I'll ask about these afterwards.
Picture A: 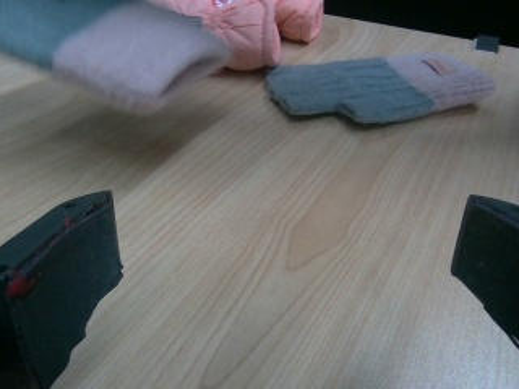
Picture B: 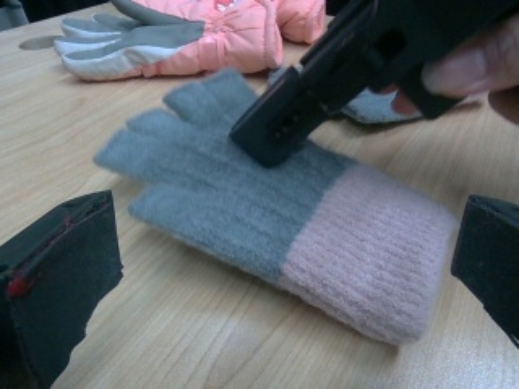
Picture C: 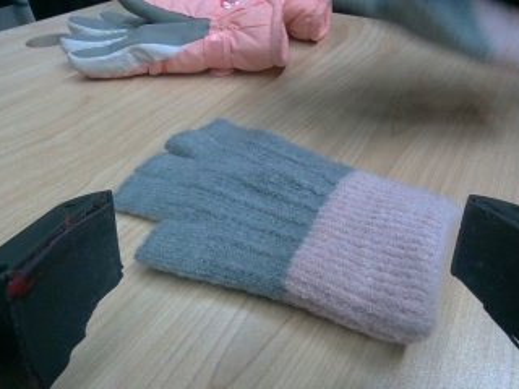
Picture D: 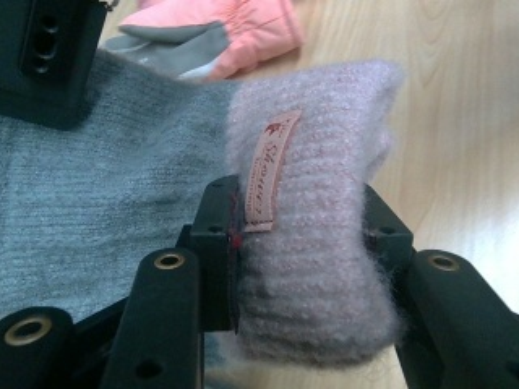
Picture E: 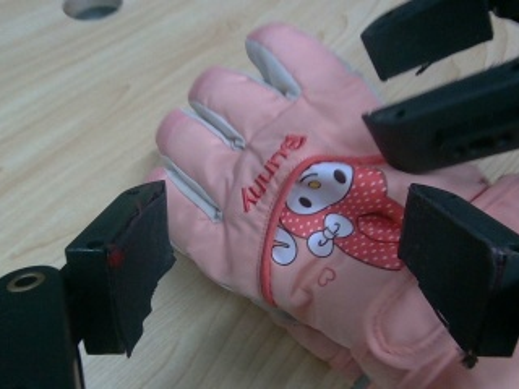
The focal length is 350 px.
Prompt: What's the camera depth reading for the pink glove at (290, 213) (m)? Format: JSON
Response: {"result_m": 0.111}

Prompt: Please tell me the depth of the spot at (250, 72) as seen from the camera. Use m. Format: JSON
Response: {"result_m": 0.266}

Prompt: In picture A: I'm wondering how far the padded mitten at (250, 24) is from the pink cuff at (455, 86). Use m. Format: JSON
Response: {"result_m": 0.161}

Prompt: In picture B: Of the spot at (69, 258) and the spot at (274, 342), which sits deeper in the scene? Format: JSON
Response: {"result": "spot at (274, 342)"}

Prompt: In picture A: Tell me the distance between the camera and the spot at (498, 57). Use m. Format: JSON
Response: {"result_m": 0.345}

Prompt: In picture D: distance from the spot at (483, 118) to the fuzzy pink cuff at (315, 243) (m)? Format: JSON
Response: {"result_m": 0.243}

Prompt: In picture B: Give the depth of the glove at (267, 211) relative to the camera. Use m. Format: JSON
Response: {"result_m": 0.146}

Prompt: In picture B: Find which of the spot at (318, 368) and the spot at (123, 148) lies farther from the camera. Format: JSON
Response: {"result": "spot at (123, 148)"}

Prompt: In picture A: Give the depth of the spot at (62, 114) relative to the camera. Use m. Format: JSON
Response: {"result_m": 0.252}

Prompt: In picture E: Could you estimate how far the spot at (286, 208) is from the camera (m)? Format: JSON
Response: {"result_m": 0.111}

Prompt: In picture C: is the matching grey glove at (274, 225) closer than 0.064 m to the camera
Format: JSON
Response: {"result": false}

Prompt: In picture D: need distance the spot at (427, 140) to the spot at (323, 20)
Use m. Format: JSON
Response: {"result_m": 0.167}

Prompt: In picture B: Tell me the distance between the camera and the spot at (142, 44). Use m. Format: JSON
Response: {"result_m": 0.287}

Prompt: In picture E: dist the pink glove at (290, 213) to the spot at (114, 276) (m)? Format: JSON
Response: {"result_m": 0.060}

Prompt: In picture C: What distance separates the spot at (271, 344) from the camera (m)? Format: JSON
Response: {"result_m": 0.129}

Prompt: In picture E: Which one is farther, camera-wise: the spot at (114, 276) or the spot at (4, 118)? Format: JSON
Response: {"result": "spot at (4, 118)"}

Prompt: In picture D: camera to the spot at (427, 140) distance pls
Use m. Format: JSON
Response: {"result_m": 0.262}

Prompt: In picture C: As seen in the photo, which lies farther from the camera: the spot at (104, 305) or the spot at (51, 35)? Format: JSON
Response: {"result": "spot at (51, 35)"}

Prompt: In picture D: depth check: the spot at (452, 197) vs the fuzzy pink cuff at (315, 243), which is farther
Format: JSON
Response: {"result": "spot at (452, 197)"}

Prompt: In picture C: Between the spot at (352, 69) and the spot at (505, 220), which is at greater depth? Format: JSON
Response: {"result": "spot at (352, 69)"}

